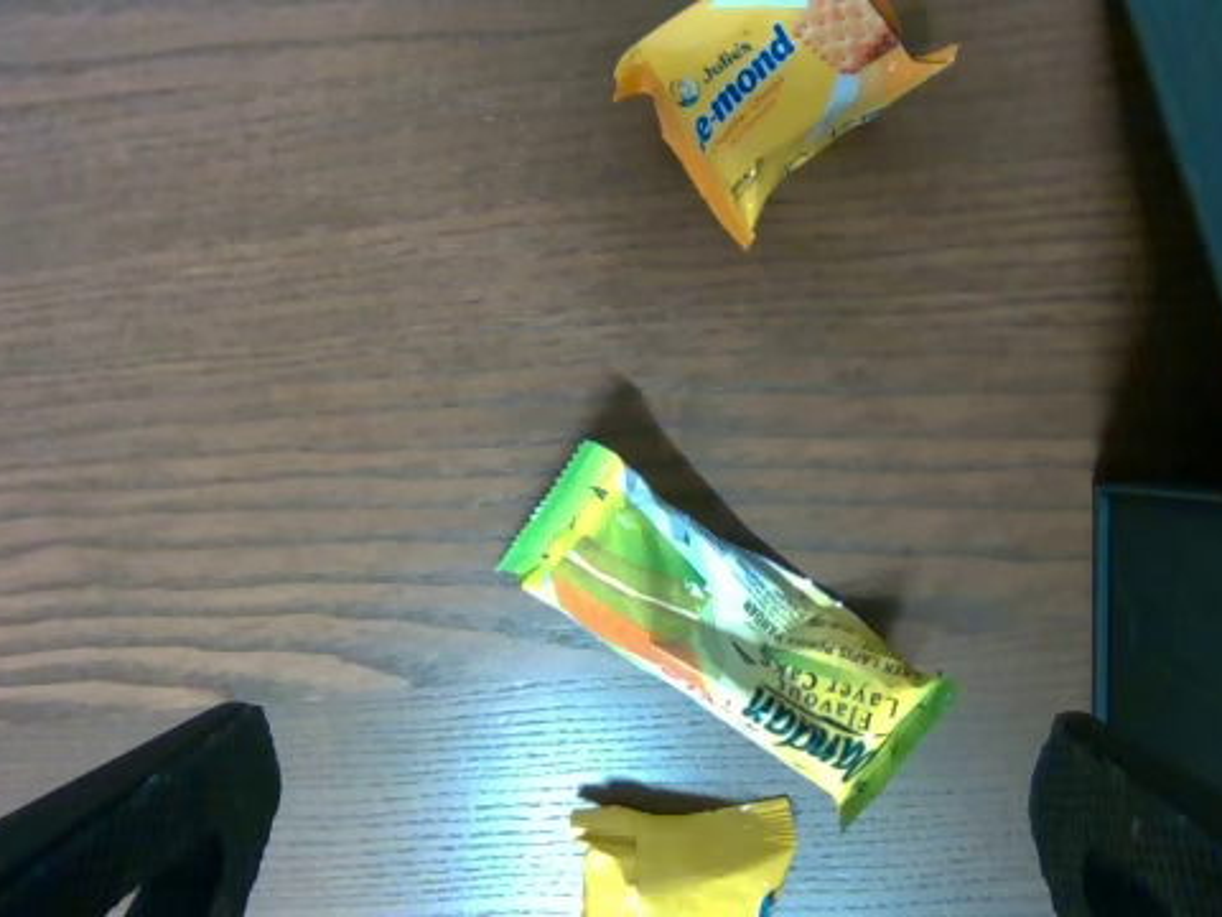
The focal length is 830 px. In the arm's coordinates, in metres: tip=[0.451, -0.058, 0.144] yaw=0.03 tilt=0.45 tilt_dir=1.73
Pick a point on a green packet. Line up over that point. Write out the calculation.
Green packet: pixel (729, 625)
Going straight down, the gripper lands at: (673, 585)
Gap right in the image ≈ 0.016 m
Gap up in the image ≈ -0.011 m
Image right, in the arm's axes = (cos(yaw), sin(yaw)) = (cos(0.03), sin(0.03)) = (1.000, 0.030)
Image up, in the arm's axes = (-sin(yaw), cos(yaw)) = (-0.030, 1.000)
Move = gap right × image right + gap up × image up = 0.016 × (1.000, 0.030) + (-0.011) × (-0.030, 1.000) = (0.016, -0.011) m
Goal = tip + move = (0.451, -0.058) + (0.016, -0.011) = (0.467, -0.069) m
Distance to move = √(0.016² + (-0.011)²) = 0.019 m
Lined up already (within 0.02 m)? 0.019 < 0.02, so yes
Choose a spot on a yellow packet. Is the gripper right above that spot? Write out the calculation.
Yellow packet: pixel (673, 864)
Going straight down, the gripper lands at: (673, 585)
Gap right in the image ≈ 0.001 m
Gap up in the image ≈ -0.079 m
Image right, in the arm's axes = (cos(yaw), sin(yaw)) = (cos(0.03), sin(0.03)) = (1.000, 0.030)
Image up, in the arm's axes = (-sin(yaw), cos(yaw)) = (-0.030, 1.000)
Move = gap right × image right + gap up × image up = 0.001 × (1.000, 0.030) + (-0.079) × (-0.030, 1.000) = (0.003, -0.079) m
Goal = tip + move = (0.451, -0.058) + (0.003, -0.079) = (0.454, -0.137) m
Distance to move = √(0.003² + (-0.079)²) = 0.079 m
Lined up (within 0.02 m)? 0.079 ≥ 0.02, so no
